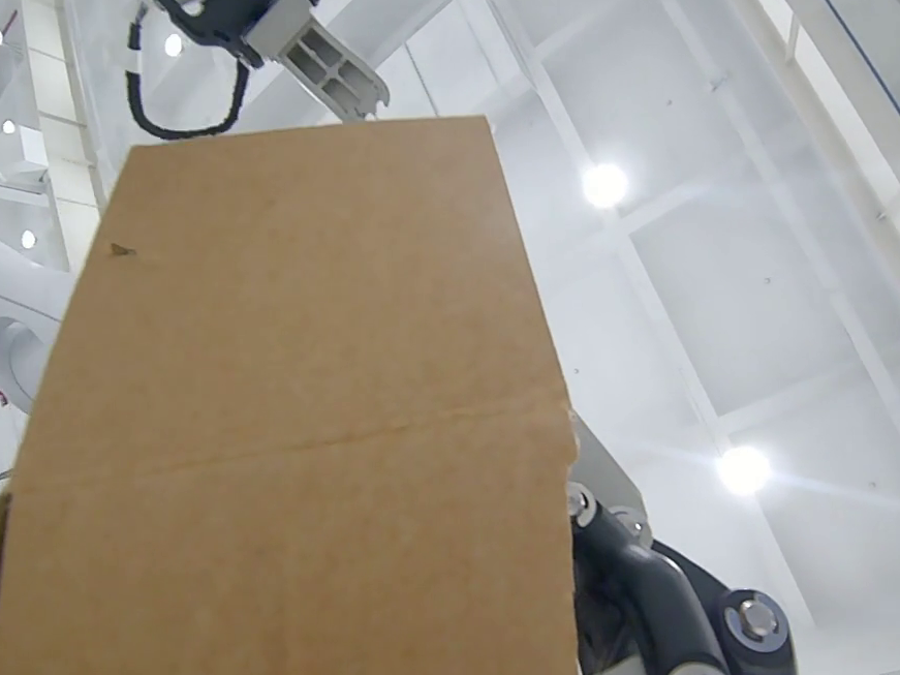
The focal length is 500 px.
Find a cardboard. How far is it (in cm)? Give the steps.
Position in the image: (286, 544)
Endpoints: (11, 486), (571, 430)
Apparent size = √((571 − 11)² + (486 − 430)²) = 563 px
True size ≈ 7.1 cm
Distance = focal length × true size / apparent size = 500 × 7.1 / 563 = 6.3 cm
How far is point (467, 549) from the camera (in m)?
0.060
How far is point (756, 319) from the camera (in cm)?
459.5
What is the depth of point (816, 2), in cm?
379.4
